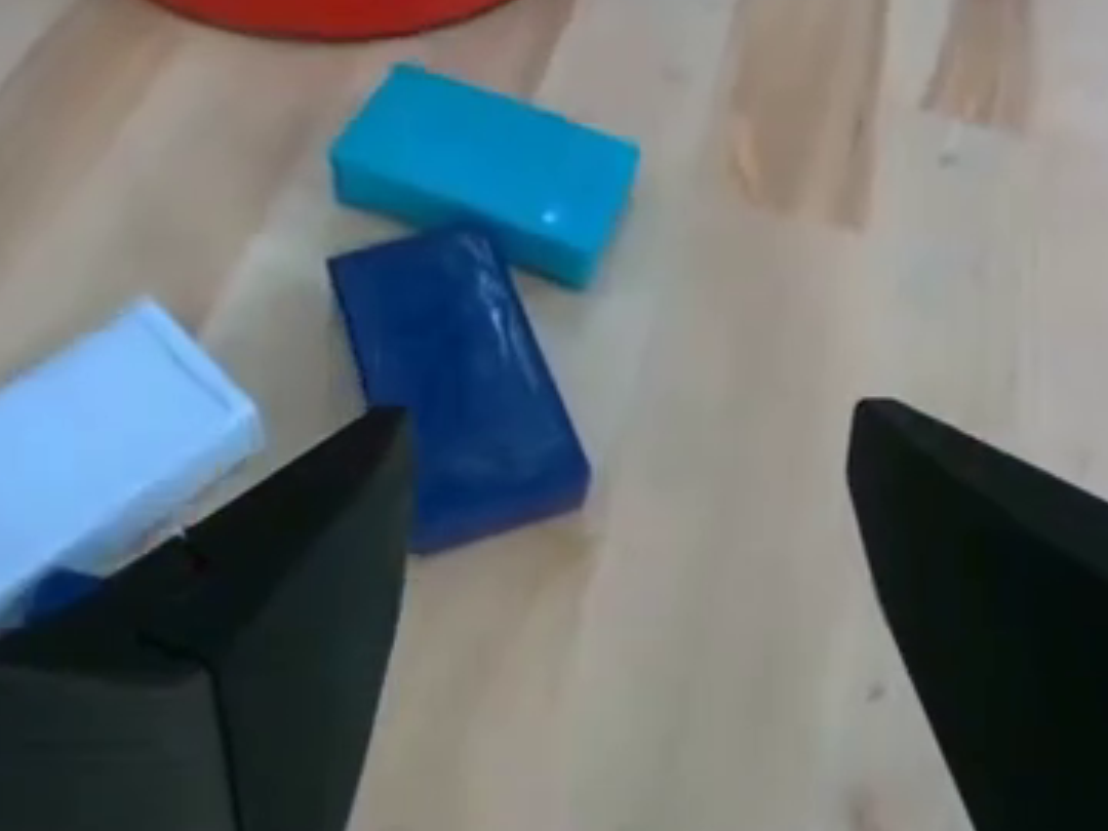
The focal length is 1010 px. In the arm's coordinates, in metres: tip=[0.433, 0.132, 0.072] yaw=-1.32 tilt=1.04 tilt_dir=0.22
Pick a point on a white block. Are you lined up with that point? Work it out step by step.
White block: pixel (90, 447)
Spot straight below the gripper: (603, 695)
Error right in the picture: about -0.090 m
Error up in the picture: about 0.033 m
Picture right, in the arm's axes = (cos(yaw), sin(yaw)) = (cos(-1.32), sin(-1.32)) = (0.248, -0.969)
Picture up, in the arm's axes = (-sin(yaw), cos(yaw)) = (0.969, 0.248)
Move = error right * picture right + error up * picture up = -0.090 * (0.248, -0.969) + 0.033 * (0.969, 0.248) = (0.010, 0.095) m
New position = tip + move = (0.433, 0.132) + (0.010, 0.095) = (0.443, 0.227) m
Distance to move = sqrt(0.010^2 + 0.095^2) = 0.096 m
Lined up (within 0.02 m)? 0.096 >= 0.02, so no
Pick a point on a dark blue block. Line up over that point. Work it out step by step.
Dark blue block: pixel (438, 330)
Spot straight below the gripper: (603, 695)
Error right in the picture: about -0.032 m
Error up in the picture: about 0.061 m
Picture right, in the arm's axes = (cos(yaw), sin(yaw)) = (cos(-1.32), sin(-1.32)) = (0.248, -0.969)
Picture up, in the arm's axes = (-sin(yaw), cos(yaw)) = (0.969, 0.248)
Move = error right * picture right + error up * picture up = -0.032 * (0.248, -0.969) + 0.061 * (0.969, 0.248) = (0.051, 0.046) m
New position = tip + move = (0.433, 0.132) + (0.051, 0.046) = (0.484, 0.178) m
Distance to move = sqrt(0.051^2 + 0.046^2) = 0.069 m
Lined up already (within 0.02 m)? 0.069 >= 0.02, so no
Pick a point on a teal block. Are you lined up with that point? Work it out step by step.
Teal block: pixel (453, 155)
Spot straight below the gripper: (603, 695)
Error right in the picture: about -0.032 m
Error up in the picture: about 0.108 m
Picture right, in the arm's axes = (cos(yaw), sin(yaw)) = (cos(-1.32), sin(-1.32)) = (0.248, -0.969)
Picture up, in the arm's axes = (-sin(yaw), cos(yaw)) = (0.969, 0.248)
Move = error right * picture right + error up * picture up = -0.032 * (0.248, -0.969) + 0.108 * (0.969, 0.248) = (0.097, 0.058) m
New position = tip + move = (0.433, 0.132) + (0.097, 0.058) = (0.530, 0.190) m
Distance to move = sqrt(0.097^2 + 0.058^2) = 0.113 m
Lined up (within 0.02 m)? 0.113 >= 0.02, so no
